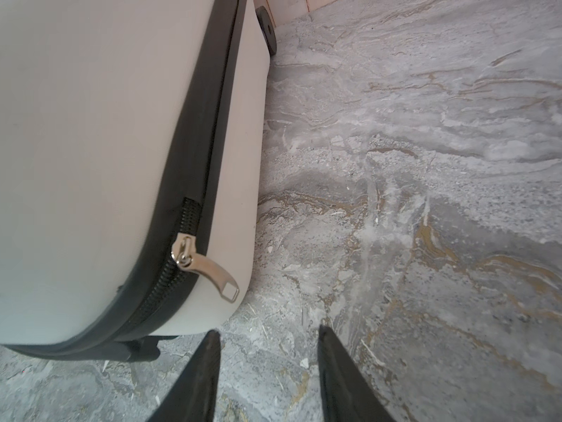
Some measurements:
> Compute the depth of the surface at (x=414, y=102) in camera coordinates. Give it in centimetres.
22.9 centimetres
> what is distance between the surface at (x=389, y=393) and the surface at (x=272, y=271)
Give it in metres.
0.107 metres
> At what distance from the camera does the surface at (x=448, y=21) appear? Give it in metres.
0.258 metres
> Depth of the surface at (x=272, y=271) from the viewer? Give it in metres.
0.205 metres
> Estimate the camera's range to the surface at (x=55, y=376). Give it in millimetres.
244 millimetres
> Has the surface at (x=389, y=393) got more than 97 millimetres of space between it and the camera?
yes
